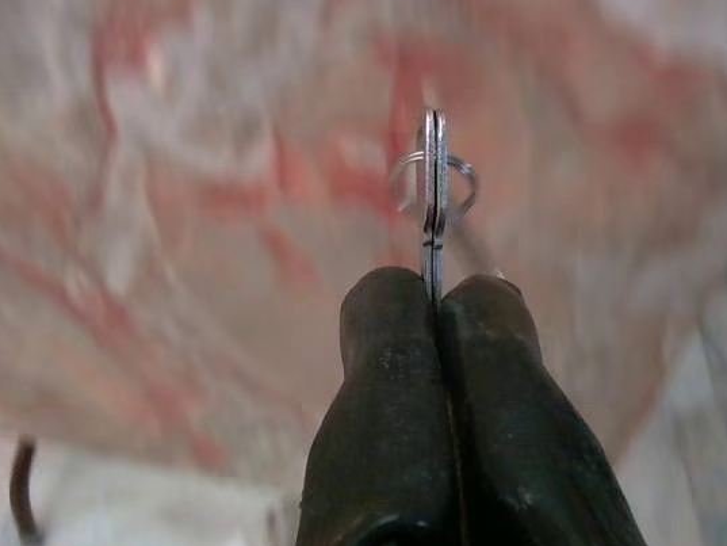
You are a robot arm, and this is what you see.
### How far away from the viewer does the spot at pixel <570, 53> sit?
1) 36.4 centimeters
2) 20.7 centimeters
2

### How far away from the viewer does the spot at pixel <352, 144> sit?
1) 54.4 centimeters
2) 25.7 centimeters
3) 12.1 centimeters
2

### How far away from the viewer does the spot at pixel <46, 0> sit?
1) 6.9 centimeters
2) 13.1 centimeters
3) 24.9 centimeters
3

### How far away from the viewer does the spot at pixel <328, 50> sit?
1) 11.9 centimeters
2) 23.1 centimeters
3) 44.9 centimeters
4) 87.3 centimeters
2

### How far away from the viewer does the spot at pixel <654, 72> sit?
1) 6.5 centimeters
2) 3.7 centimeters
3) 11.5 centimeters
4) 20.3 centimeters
4

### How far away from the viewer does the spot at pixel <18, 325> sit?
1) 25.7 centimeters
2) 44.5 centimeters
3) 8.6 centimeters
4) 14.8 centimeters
2

